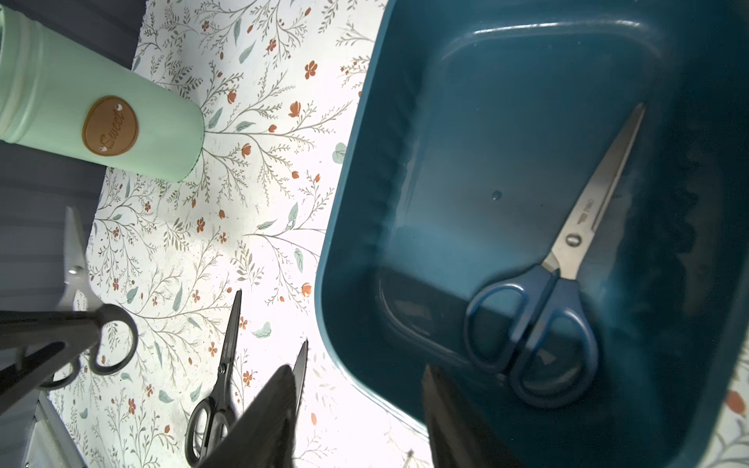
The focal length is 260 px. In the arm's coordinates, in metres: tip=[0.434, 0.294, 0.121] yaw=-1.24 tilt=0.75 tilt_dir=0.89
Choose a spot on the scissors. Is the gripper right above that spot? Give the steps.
Scissors: pixel (547, 288)
Where the gripper would land: (430, 328)
Offset right in the picture ≈ 0.072 m
Offset up in the picture ≈ 0.029 m
Picture right, in the arm's axes = (cos(yaw), sin(yaw)) = (cos(-1.24), sin(-1.24)) = (0.325, -0.946)
Picture up, in the arm's axes = (-sin(yaw), cos(yaw)) = (0.946, 0.325)
Move = offset right * picture right + offset up * picture up = 0.072 * (0.325, -0.946) + 0.029 * (0.946, 0.325) = (0.051, -0.059) m
Target = tip + move = (0.434, 0.294) + (0.051, -0.059) = (0.485, 0.235) m
Distance to move = sqrt(0.051^2 + (-0.059)^2) = 0.078 m
Lined up (within 0.02 m)? 0.078 >= 0.02, so no
